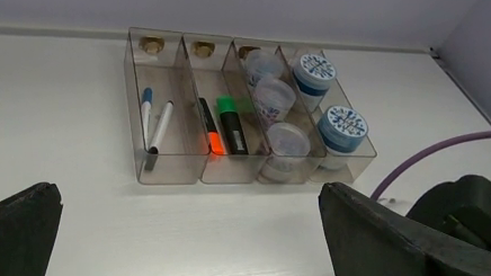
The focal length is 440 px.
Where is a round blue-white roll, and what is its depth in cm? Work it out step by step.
Location: (341, 125)
Edges: (324, 115), (360, 142)
Size in the image = √((360 - 324)² + (142 - 115)²) = 45 px
Actual size ≈ 5.9 cm
Depth = focal length × actual size / size in the image = 440 × 5.9 / 45 = 57.7 cm
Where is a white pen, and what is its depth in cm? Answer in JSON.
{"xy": [146, 105], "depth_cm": 61.3}
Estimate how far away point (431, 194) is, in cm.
33.9
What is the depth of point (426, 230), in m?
0.098
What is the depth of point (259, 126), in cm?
60.8
